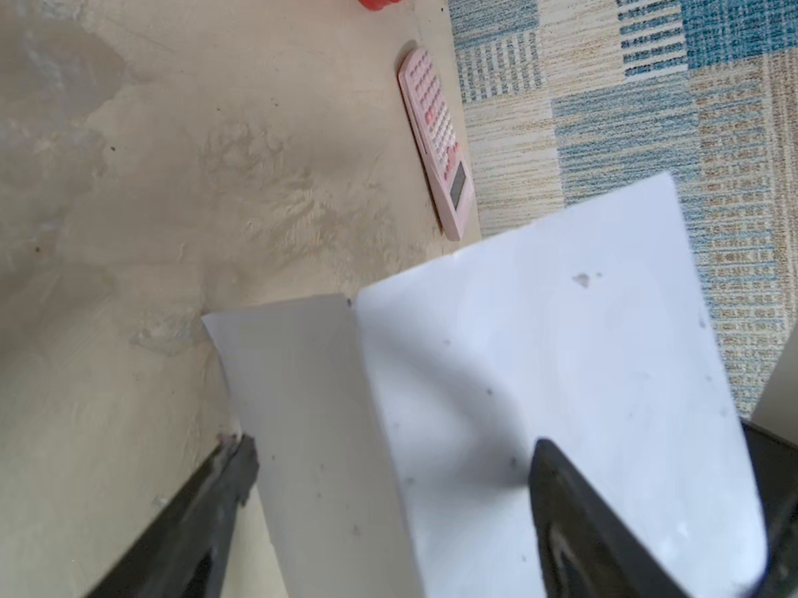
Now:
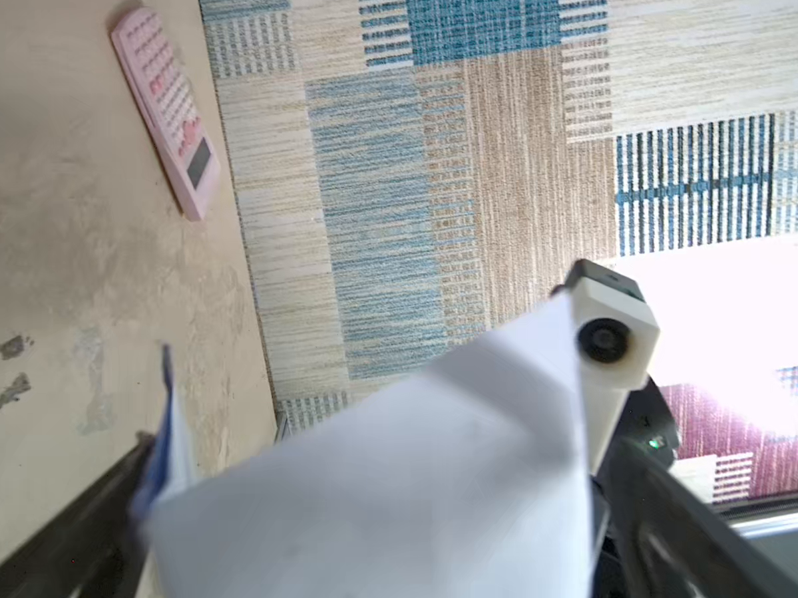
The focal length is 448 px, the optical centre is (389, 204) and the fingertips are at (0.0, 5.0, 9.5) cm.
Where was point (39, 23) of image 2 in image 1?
[356, 73]
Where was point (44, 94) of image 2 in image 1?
[359, 132]
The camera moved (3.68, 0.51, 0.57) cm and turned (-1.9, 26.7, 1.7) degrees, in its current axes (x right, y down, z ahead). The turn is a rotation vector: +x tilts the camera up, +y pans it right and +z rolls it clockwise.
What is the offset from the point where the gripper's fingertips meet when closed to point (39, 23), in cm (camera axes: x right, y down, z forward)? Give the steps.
Match in image 1: (356, 73)
Lens distortion: small
Without the rotation = (356, 73) rotated by (1.9, -26.7, -1.7) degrees = (114, 38)
Disparity in x = 114 - 39 = 75 px
Pixels from centre = 114 - 389 = -275 px
Depth = (focal length * move right - pixels from centre * move ahead) / disparity = (448 * 3.68 - (-275) * 0.57) / 75 = (1648.64 - (-156.75)) / 75 = 1805.39 / 75 = 24.1 cm
Right of the camera ~ -18.8 cm
Down from the camera ~ -9.2 cm
From the fingertips = (right, down, depth) - fingertips = (-18.8, -9.2, 24.1) - (0.0, 5.0, 9.5) = (-18.8, -14.2, 14.6) cm
Between the fingers? no
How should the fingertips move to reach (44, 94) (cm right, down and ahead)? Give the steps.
Match in image 1: (359, 132)
Lens distortion: small
Without the rotation = (359, 132) rotated by (1.9, -26.7, -1.7) degrees = (121, 108)
Disparity in x = 121 - 44 = 77 px
Pixels from centre = 121 - 389 = -268 px
Depth = (focal length * move right - pixels from centre * move ahead) / disparity = (448 * 3.68 - (-268) * 0.57) / 77 = (1648.64 - (-152.76)) / 77 = 1801.4 / 77 = 23.4 cm
Right of the camera ~ -18.0 cm
Down from the camera ~ -5.4 cm
From the fingertips = (right, down, depth) - fingertips = (-18.0, -5.4, 23.4) - (0.0, 5.0, 9.5) = (-18.0, -10.4, 13.9) cm
Between the fingers? no
